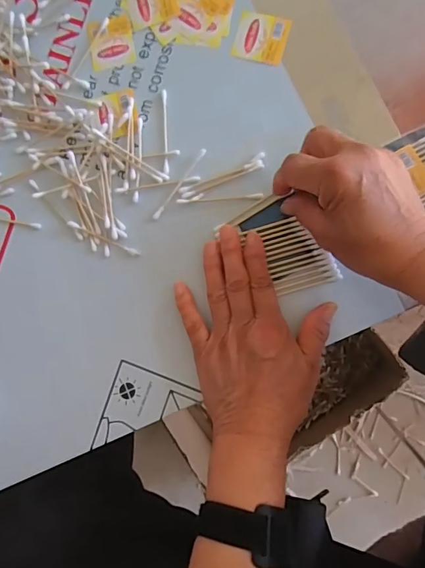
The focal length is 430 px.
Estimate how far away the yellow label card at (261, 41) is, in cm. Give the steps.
Edges: (236, 32), (285, 45)
True size ≈ 4.3 cm
Size in the image = sqrt((285 - 236)^2 + (45 - 32)^2) = 51 px
Depth = focal length * true size / size in the image = 430 * 4.3 / 51 = 36.3 cm
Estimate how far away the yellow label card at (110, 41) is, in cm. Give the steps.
Edges: (111, 17), (118, 68)
True size ≈ 4.5 cm
Size in the image = sqrt((118 - 111)^2 + (68 - 17)^2) = 51 px
Depth = focal length * true size / size in the image = 430 * 4.5 / 51 = 37.9 cm
